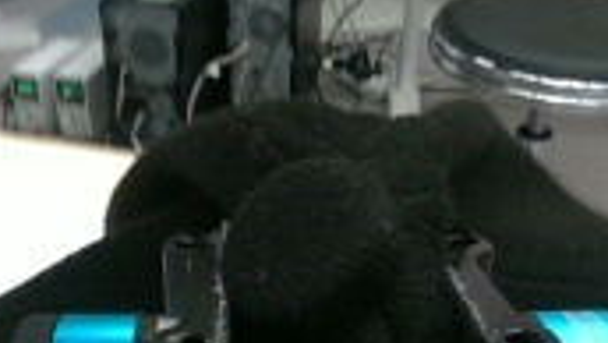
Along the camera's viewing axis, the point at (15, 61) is 212.9 cm out.
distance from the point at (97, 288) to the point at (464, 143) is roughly 5.7 cm
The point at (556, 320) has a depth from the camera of 8.4 cm.
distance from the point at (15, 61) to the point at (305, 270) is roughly 222.2 cm
